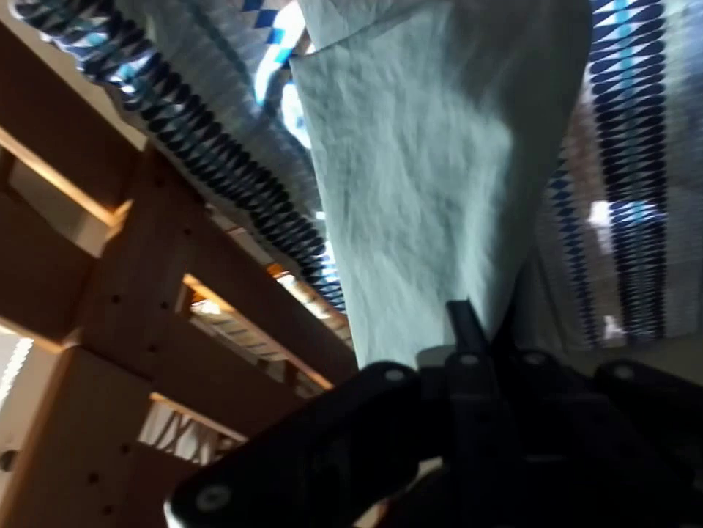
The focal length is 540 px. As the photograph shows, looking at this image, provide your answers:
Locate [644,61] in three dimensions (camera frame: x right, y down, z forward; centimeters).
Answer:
(39.1, -27.0, 70.1)

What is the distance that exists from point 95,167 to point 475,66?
747mm

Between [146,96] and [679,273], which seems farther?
[679,273]

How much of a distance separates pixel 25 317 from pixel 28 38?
1.226ft

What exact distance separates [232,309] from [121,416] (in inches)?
13.54

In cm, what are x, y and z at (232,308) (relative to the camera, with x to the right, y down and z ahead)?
(-22.3, 8.4, 102.5)

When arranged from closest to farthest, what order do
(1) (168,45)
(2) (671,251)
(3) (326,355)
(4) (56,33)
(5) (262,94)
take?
1. (4) (56,33)
2. (1) (168,45)
3. (5) (262,94)
4. (2) (671,251)
5. (3) (326,355)

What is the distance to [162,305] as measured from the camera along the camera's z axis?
2.662ft

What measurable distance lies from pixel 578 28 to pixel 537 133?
0.106ft

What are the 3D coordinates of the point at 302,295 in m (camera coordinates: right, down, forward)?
(-0.110, 0.072, 1.237)

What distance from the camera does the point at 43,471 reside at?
60.4 cm

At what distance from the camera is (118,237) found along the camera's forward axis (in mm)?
770

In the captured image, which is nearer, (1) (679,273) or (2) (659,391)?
(2) (659,391)

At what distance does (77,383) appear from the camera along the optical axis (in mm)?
662

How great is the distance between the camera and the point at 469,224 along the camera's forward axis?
0.16 metres

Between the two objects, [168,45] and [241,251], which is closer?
[168,45]

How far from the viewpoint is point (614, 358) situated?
57.70 inches

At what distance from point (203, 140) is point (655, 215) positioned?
785 millimetres

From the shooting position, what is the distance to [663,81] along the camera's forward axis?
721 millimetres

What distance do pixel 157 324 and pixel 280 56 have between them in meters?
0.42

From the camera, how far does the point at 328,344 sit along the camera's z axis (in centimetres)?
132.2

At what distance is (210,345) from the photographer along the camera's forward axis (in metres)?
0.93

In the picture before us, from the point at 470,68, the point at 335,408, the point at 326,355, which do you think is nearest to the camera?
the point at 335,408
